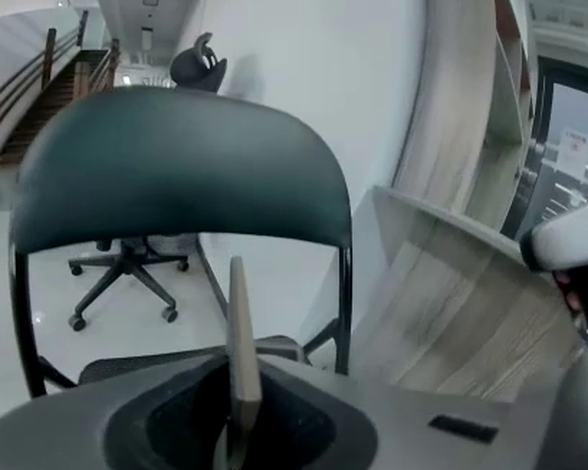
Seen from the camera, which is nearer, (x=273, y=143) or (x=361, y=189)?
(x=273, y=143)

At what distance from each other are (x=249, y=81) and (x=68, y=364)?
1.18 m

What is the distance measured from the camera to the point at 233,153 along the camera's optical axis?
23.7 centimetres

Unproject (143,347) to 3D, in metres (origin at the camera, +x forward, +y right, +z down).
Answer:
(0.582, -0.517, 0.404)

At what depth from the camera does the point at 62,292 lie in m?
0.57

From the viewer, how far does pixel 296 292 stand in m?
0.52

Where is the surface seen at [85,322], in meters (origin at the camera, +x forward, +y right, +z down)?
(0.525, -0.758, 0.329)

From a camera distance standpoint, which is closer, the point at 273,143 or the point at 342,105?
the point at 273,143

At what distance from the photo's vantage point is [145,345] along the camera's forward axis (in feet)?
1.94

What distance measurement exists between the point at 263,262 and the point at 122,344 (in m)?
0.59

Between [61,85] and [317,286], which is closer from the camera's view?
[317,286]

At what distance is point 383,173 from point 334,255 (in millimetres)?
173

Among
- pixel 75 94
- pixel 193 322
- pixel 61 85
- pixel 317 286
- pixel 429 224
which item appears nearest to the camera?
pixel 429 224

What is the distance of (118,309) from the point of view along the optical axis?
2.162 feet

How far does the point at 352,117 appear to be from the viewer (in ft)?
1.27

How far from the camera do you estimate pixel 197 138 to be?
211mm

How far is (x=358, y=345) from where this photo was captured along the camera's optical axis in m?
0.47

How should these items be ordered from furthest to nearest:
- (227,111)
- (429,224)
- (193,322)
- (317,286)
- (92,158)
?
1. (193,322)
2. (317,286)
3. (429,224)
4. (227,111)
5. (92,158)

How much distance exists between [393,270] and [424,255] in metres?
0.07

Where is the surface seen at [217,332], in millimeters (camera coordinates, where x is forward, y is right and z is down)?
(784, -293, 399)

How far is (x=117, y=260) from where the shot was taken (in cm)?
69.6

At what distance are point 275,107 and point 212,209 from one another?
47.9cm

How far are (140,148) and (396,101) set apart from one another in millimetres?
383
